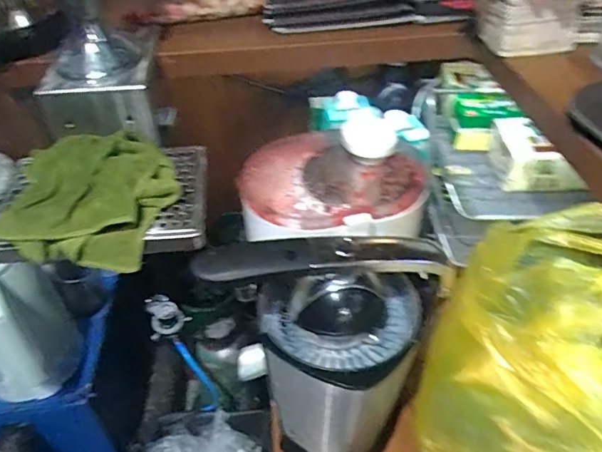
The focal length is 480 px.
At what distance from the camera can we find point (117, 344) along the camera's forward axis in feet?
3.24

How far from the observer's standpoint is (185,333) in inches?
36.68

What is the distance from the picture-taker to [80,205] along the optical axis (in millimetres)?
514

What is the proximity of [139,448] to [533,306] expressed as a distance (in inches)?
30.97

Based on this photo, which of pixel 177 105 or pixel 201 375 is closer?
pixel 177 105

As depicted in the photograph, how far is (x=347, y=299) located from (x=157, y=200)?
242 mm

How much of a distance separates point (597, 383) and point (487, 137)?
385 millimetres

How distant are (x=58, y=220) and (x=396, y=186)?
379mm

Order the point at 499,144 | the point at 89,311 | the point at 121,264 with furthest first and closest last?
the point at 89,311, the point at 499,144, the point at 121,264

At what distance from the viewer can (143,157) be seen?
578 mm

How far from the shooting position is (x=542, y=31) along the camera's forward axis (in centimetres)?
57.3

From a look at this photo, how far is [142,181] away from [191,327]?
471 millimetres

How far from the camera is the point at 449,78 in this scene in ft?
2.66

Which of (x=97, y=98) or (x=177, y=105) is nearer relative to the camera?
(x=97, y=98)

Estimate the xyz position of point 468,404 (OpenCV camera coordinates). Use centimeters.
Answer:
(16.5, 17.6, 48.4)

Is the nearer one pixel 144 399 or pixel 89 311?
pixel 89 311

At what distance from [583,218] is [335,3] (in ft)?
1.37

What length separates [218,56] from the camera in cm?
69.1

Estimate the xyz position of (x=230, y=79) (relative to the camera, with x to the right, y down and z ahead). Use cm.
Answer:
(-11.5, -23.8, 78.2)

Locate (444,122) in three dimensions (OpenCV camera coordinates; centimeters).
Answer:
(22.4, -16.1, 76.5)

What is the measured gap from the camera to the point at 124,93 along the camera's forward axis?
59.4 centimetres

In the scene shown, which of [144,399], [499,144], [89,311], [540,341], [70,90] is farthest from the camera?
[144,399]

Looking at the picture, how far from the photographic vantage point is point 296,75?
84.5 centimetres
